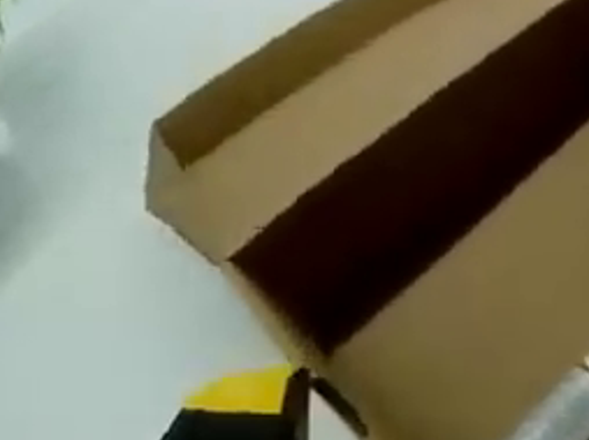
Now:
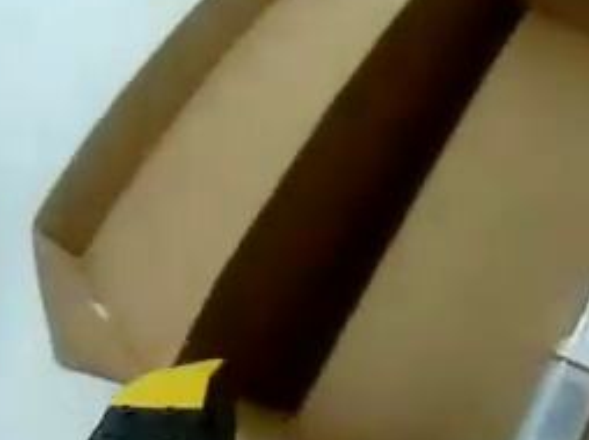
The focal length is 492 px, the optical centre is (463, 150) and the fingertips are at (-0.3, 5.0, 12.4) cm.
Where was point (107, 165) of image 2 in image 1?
[234, 101]
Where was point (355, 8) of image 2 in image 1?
[491, 22]
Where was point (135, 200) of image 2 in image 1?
[245, 138]
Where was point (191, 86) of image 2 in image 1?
[330, 60]
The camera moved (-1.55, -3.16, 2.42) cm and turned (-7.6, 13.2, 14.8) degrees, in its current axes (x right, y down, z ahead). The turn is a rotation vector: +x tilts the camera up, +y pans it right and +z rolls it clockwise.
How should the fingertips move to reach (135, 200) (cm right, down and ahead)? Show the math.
In image 1: (245, 138)
Lens distortion: too large to triangulate
Estimated depth ≈ 22.5 cm
Right of the camera ≈ -18.0 cm
Down from the camera ≈ 2.7 cm
From the fingertips = (right, down, depth) − fingertips = (-18.0, 2.7, 22.5) − (-0.3, 5.0, 12.4) = (-17.7, -2.3, 10.1) cm
Would the fingertips close on that exact spot? no
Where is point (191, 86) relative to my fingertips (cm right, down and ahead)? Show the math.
In image 1: (330, 60)
Lens distortion: too large to triangulate
Estimated depth ≈ 27.5 cm
Right of the camera ≈ -17.2 cm
Down from the camera ≈ -4.0 cm
From the fingertips = (right, down, depth) − fingertips = (-17.2, -4.0, 27.5) − (-0.3, 5.0, 12.4) = (-16.9, -9.0, 15.1) cm
Would the fingertips close on that exact spot? no
